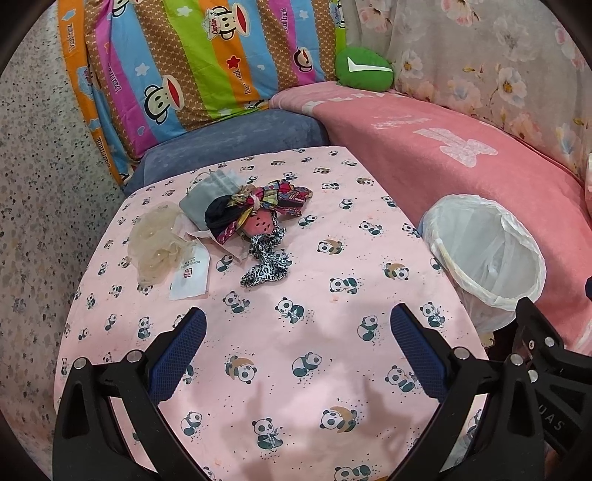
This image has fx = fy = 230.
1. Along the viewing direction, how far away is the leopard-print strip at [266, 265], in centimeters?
Roughly 28.8 cm.
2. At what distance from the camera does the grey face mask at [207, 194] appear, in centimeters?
Roughly 34.6 cm.
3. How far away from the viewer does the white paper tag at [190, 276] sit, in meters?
Roughly 0.305 m.
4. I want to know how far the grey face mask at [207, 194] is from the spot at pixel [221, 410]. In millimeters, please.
Roughly 309 mm.
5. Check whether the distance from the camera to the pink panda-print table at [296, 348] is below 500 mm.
Yep.
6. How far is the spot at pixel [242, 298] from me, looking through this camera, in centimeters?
Roughly 28.4 cm.
